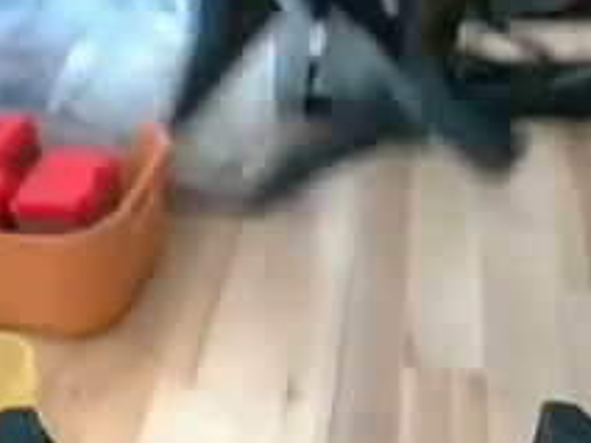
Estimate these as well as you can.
Prompt: farther from camera: the surface at [372, 199] than the surface at [478, 374]? Yes or no?
Response: yes

Prompt: Hey, which is nearer the camera, the surface at [18, 129] or the surface at [129, 441]?
Response: the surface at [129, 441]

Prompt: What's the z-distance of the surface at [241, 422] from the camera in inches?
Response: around 18.6 in

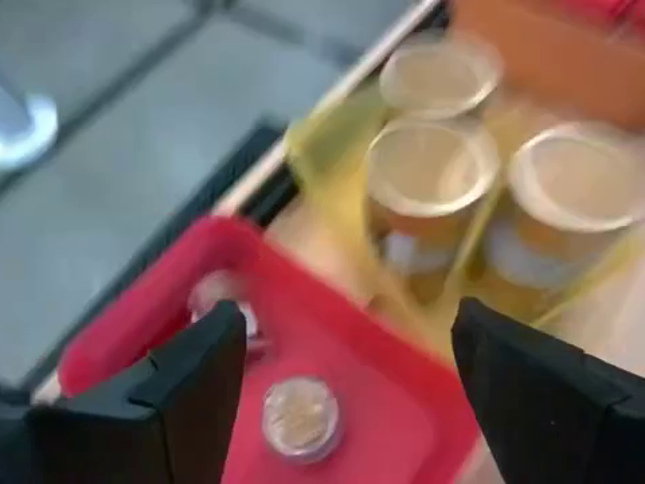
Prompt: farther from camera: the surface at [585, 93] than the surface at [27, 127]? Yes or no?
Response: no

Prompt: Hey, which is nearer the camera, the surface at [532, 422] or the surface at [473, 377]?
Response: the surface at [532, 422]

Prompt: What's the z-distance of the surface at [453, 434] from the camera in inches?
Response: around 8.9 in

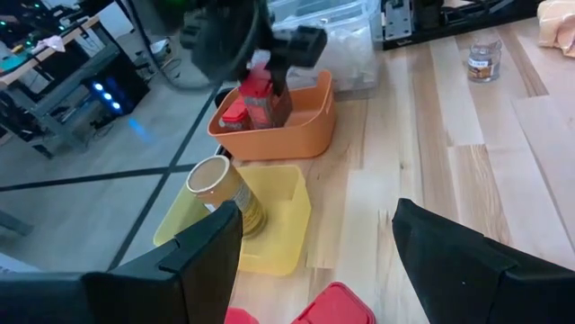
Prompt: farther from camera: the surface at [298, 247] than the surface at [48, 226]? Yes or no?
Response: no

Prompt: Hey, which is nearer the camera, the surface at [17, 18] or the surface at [560, 203]?
Response: the surface at [560, 203]

Prompt: What's the z-distance of the surface at [137, 238] from the camera in inches?
Response: around 71.6 in

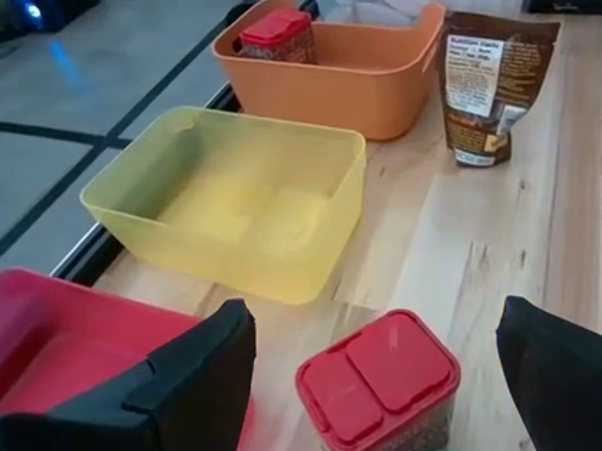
Prompt: farther from camera: the surface at [360, 388] than the surface at [88, 7]? Yes or no?
Response: no

Prompt: Hey, which is nearer the camera, the surface at [146, 208] or the surface at [98, 89]?
Response: the surface at [146, 208]

Prompt: What's the z-distance of the surface at [3, 176] from the camera in inches?
Response: around 83.6 in

